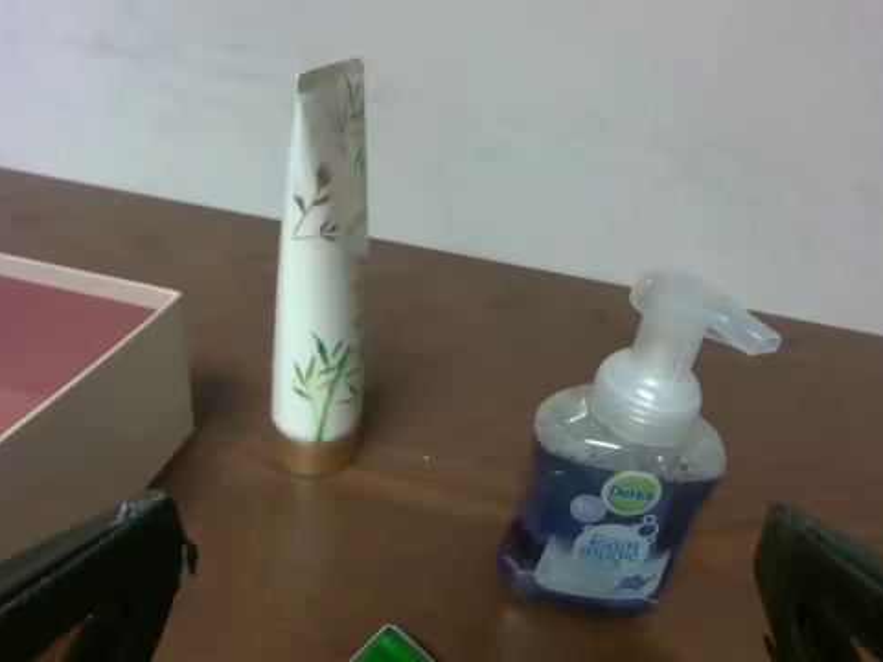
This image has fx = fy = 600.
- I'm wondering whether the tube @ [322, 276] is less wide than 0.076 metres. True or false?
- True
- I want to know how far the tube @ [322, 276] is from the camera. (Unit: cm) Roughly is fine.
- Approx. 27 centimetres
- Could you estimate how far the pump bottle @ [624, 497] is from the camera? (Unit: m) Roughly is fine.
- Approx. 0.24 metres
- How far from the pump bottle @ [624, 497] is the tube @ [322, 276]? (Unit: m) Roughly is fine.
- Approx. 0.16 metres
